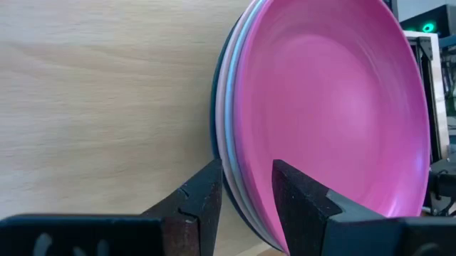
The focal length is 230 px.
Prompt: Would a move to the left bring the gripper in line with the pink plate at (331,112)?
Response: no

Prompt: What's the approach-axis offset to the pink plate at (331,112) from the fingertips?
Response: 0.085 meters

